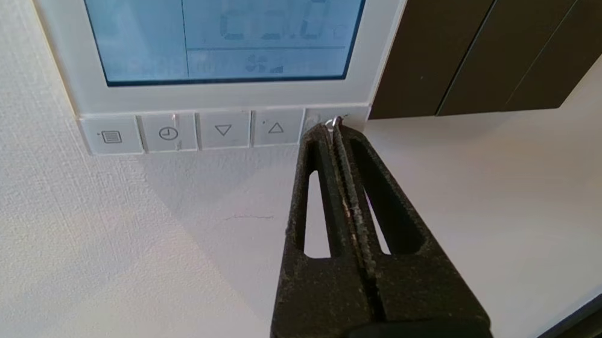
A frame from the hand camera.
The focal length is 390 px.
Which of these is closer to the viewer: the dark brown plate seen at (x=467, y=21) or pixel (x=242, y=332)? The dark brown plate seen at (x=467, y=21)
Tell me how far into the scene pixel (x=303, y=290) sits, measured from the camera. About 3.0 in
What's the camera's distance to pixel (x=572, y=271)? About 12.4 in
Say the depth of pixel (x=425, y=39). About 4.4 in
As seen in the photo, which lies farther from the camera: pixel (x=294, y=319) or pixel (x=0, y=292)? Pixel (x=0, y=292)
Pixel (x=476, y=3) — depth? About 4.2 in
